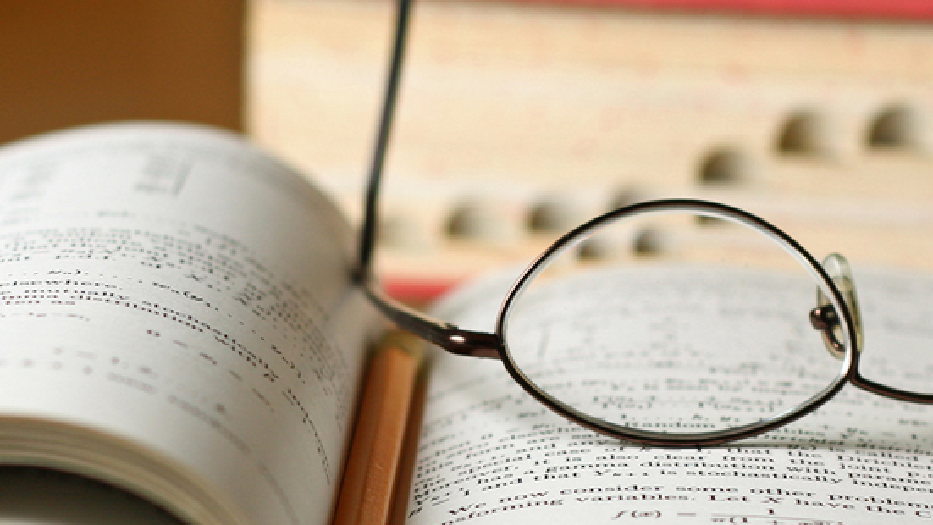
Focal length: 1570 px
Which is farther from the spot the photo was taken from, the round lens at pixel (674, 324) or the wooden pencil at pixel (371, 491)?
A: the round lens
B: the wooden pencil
A: the round lens
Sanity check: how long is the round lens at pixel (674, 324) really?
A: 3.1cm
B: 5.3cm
B: 5.3cm
